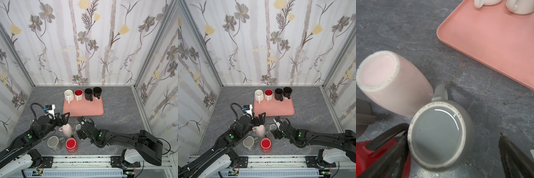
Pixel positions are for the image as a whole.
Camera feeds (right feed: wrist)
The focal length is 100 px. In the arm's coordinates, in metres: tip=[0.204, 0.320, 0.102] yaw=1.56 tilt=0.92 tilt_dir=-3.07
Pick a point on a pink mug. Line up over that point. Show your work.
Pink mug: at (393, 86)
Going straight down, the gripper lands at: (452, 142)
Offset right in the picture: about -0.067 m
Offset up in the picture: about 0.055 m
Picture right, in the arm's axes = (cos(yaw), sin(yaw)) = (cos(1.56), sin(1.56)) = (0.011, 1.000)
Picture up, in the arm's axes = (-sin(yaw), cos(yaw)) = (-1.000, 0.011)
Move = offset right * picture right + offset up * picture up = -0.067 * (0.011, 1.000) + 0.055 * (-1.000, 0.011) = (-0.056, -0.066) m
Target = tip + move = (0.204, 0.320) + (-0.056, -0.066) = (0.148, 0.254) m
Length of the move = sqrt((-0.056)^2 + (-0.066)^2) = 0.087 m
Lined up before moving (within 0.02 m)? 0.087 >= 0.02, so no
